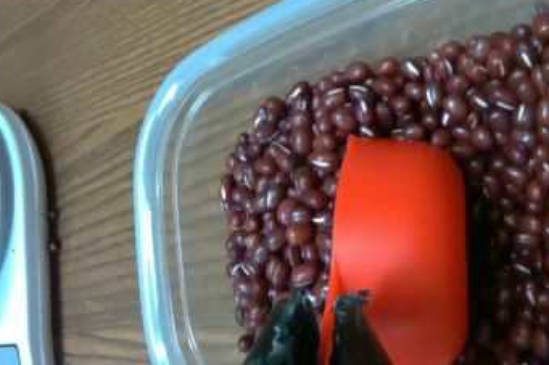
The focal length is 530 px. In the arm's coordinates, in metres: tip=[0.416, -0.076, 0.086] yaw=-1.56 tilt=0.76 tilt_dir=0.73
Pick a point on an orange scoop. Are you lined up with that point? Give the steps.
Orange scoop: pixel (398, 214)
Spot straight below the gripper: (391, 306)
Error right in the image: about 0.000 m
Error up in the image: about 0.020 m
Image right, in the arm's axes = (cos(yaw), sin(yaw)) = (cos(-1.56), sin(-1.56)) = (0.011, -1.000)
Image up, in the arm's axes = (-sin(yaw), cos(yaw)) = (1.000, 0.011)
Move = error right * image right + error up * image up = 0.000 * (0.011, -1.000) + 0.020 * (1.000, 0.011) = (0.020, 0.000) m
Goal = tip + move = (0.416, -0.076) + (0.020, 0.000) = (0.436, -0.076) m
Distance to move = sqrt(0.020^2 + 0.000^2) = 0.02000 m
Lined up (within 0.02 m)? 0.02000 >= 0.02, so no
